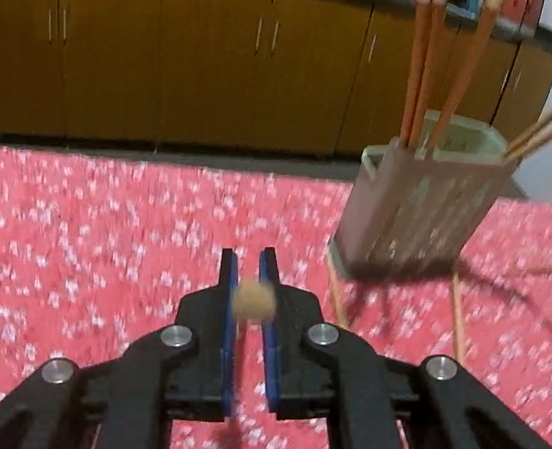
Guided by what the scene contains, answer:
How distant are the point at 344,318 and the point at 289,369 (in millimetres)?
240

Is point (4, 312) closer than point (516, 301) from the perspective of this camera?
Yes

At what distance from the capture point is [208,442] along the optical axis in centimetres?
21.5

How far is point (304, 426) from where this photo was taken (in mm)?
235

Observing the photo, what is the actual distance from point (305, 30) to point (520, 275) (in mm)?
1140

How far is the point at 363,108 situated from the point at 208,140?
64.3 cm

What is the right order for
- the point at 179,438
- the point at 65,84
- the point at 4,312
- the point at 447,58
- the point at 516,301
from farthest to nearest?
the point at 447,58 → the point at 65,84 → the point at 516,301 → the point at 4,312 → the point at 179,438

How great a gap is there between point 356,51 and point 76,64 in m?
1.047

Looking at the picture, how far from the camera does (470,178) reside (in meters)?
0.277

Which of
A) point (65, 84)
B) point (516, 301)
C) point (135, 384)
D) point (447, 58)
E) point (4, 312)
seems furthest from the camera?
point (447, 58)

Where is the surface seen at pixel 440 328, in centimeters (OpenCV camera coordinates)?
(14.7, 9.7, 31.8)

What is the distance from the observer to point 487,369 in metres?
0.288

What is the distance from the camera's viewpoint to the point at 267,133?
1.512 meters

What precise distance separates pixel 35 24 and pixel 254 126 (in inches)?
36.81

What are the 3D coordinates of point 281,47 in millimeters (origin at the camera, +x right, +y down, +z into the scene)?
(26, -622, 1268)

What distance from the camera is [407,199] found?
0.282m

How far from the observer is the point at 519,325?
33.1 cm

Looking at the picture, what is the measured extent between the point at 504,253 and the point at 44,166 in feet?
1.798

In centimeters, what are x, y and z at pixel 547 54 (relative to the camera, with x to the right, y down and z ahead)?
(137.5, -76.3, 142.0)

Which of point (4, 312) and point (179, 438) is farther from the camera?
point (4, 312)

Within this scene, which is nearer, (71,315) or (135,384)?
(135,384)

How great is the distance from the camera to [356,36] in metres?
1.275

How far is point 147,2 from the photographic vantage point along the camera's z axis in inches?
42.08
